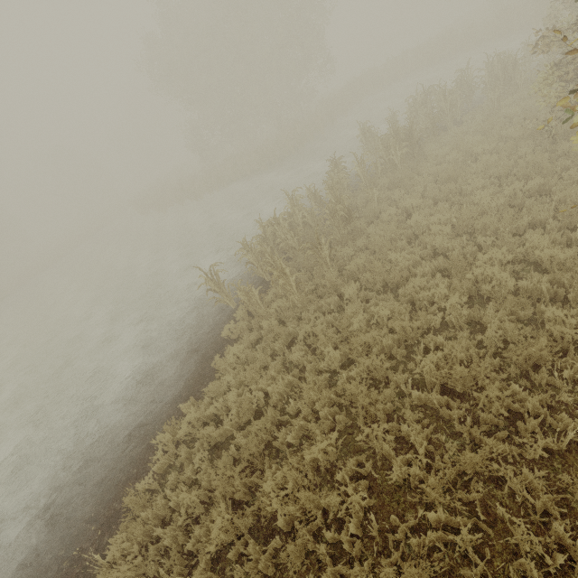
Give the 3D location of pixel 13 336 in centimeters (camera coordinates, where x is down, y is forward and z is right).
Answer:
(353, 2153, -2056)

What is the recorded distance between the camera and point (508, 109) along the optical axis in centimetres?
1117

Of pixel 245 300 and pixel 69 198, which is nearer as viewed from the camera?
pixel 245 300

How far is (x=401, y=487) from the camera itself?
4.36 m

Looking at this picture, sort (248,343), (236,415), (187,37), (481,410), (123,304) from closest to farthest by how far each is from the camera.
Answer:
(481,410), (236,415), (248,343), (123,304), (187,37)

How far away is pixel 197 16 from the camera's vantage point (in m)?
28.7

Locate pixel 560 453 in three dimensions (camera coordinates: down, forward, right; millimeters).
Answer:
(2212, 3879, 3643)

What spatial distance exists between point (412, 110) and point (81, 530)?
19082mm

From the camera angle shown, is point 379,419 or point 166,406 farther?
point 166,406

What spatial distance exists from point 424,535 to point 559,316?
14.0 feet

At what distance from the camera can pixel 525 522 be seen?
3566 mm

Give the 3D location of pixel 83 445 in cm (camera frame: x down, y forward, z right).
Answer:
(459, 846, -602)

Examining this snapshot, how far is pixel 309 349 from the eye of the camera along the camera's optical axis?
7.22 m

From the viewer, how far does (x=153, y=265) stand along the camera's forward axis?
1884 centimetres

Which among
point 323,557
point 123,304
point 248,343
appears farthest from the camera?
point 123,304

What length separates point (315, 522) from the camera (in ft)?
14.1

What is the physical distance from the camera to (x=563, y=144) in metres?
8.40

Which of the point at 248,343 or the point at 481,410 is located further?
the point at 248,343
